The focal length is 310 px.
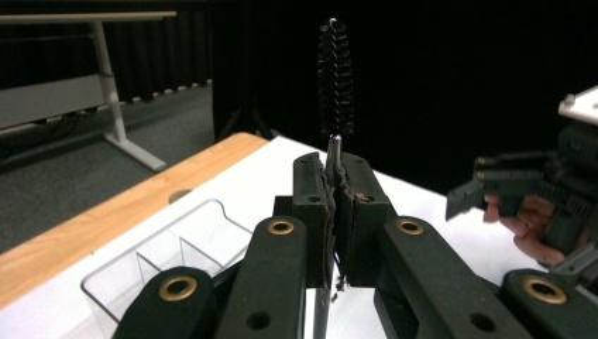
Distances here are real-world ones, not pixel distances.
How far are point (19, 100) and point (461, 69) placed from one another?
1.68m

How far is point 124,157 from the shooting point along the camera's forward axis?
1585mm

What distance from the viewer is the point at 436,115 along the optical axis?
0.97 metres

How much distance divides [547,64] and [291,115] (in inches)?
34.54

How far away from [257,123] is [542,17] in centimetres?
112.3

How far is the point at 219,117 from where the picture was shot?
1.55 meters

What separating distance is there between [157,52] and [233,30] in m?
1.09

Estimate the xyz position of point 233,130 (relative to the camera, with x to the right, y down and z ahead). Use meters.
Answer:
(-0.329, -0.198, 1.568)

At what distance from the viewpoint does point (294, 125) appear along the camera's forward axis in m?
1.36

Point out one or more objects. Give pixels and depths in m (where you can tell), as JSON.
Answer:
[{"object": "clear box", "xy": [160, 266]}, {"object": "bristles", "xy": [334, 78], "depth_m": 0.091}]

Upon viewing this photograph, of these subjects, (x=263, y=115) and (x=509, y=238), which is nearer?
(x=509, y=238)

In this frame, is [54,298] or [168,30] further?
[168,30]

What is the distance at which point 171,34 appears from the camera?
2.13 meters

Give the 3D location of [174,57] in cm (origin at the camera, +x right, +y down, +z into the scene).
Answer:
(-90.7, -82.3, 223.3)

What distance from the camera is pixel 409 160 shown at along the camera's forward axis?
1.09 meters

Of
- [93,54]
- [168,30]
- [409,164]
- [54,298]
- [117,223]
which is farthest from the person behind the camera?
[168,30]

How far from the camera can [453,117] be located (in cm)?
95.1

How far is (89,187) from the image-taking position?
1364 mm
